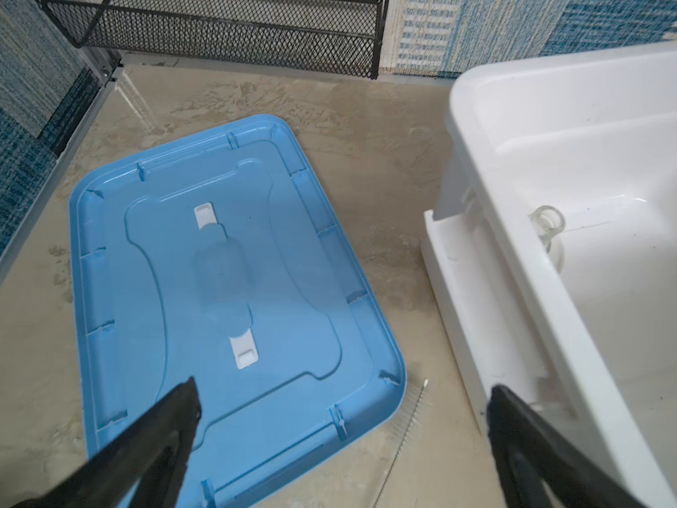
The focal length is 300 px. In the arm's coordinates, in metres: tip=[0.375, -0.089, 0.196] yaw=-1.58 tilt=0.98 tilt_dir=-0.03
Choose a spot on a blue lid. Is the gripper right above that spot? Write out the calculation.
Blue lid: pixel (228, 270)
Going straight down, the gripper lands at: (332, 410)
Gap right in the image ≈ -0.103 m
Gap up in the image ≈ 0.112 m
Image right, in the arm's axes = (cos(yaw), sin(yaw)) = (cos(-1.58), sin(-1.58)) = (-0.009, -1.000)
Image up, in the arm's axes = (-sin(yaw), cos(yaw)) = (1.000, -0.009)
Move = gap right × image right + gap up × image up = -0.103 × (-0.009, -1.000) + 0.112 × (1.000, -0.009) = (0.113, 0.102) m
Goal = tip + move = (0.375, -0.089) + (0.113, 0.102) = (0.488, 0.013) m
Distance to move = √(0.113² + 0.102²) = 0.152 m
Lined up (within 0.02 m)? 0.152 ≥ 0.02, so no
